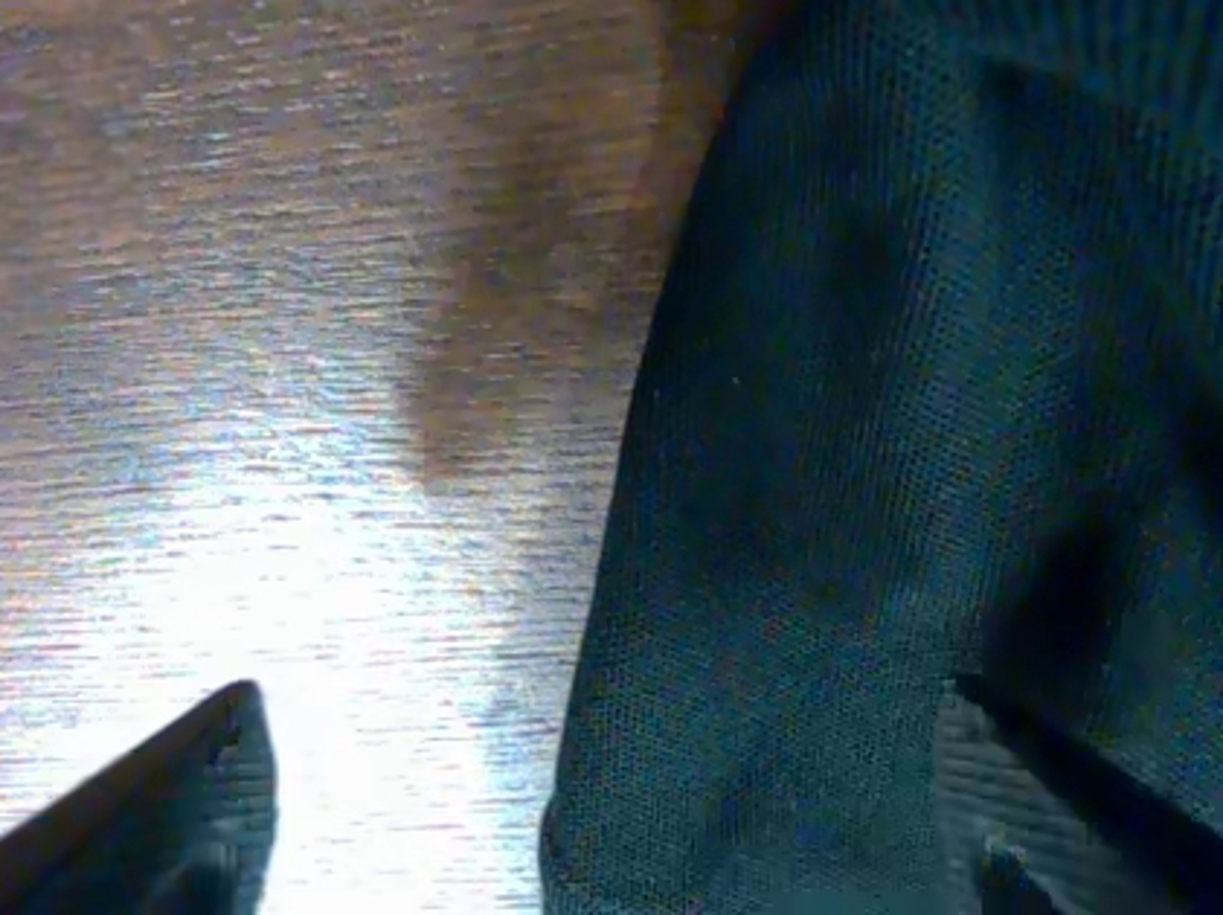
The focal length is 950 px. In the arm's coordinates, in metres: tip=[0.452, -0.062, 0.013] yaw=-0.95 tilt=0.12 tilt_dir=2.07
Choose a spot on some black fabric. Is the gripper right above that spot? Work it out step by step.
Black fabric: at (992, 393)
Where the gripper would land: (619, 646)
Gap right in the picture ≈ 0.035 m
Gap up in the picture ≈ 0.033 m
Picture right, in the arm's axes = (cos(yaw), sin(yaw)) = (cos(-0.95), sin(-0.95)) = (0.582, -0.813)
Picture up, in the arm's axes = (-sin(yaw), cos(yaw)) = (0.813, 0.582)
Move = gap right × picture right + gap up × picture up = 0.035 × (0.582, -0.813) + 0.033 × (0.813, 0.582) = (0.047, -0.009) m
Goal = tip + move = (0.452, -0.062) + (0.047, -0.009) = (0.499, -0.071) m
Length of the move = √(0.047² + (-0.009)²) = 0.048 m
Lined up (within 0.02 m)? 0.048 ≥ 0.02, so no
